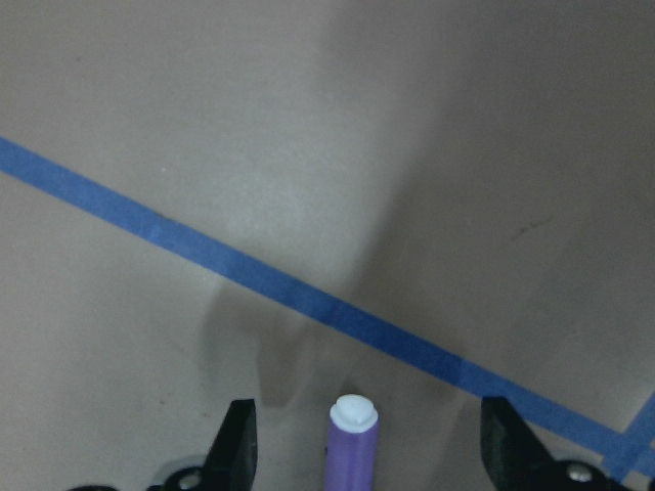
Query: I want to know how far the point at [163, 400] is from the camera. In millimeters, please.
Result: 163 mm.
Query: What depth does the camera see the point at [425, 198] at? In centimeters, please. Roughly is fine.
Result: 14 cm.
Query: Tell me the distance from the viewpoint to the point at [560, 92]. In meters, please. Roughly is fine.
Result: 0.13 m.
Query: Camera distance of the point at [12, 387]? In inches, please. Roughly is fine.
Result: 6 in.
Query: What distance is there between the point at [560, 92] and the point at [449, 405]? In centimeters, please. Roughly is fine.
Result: 10 cm.
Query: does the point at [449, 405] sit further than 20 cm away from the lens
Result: No.
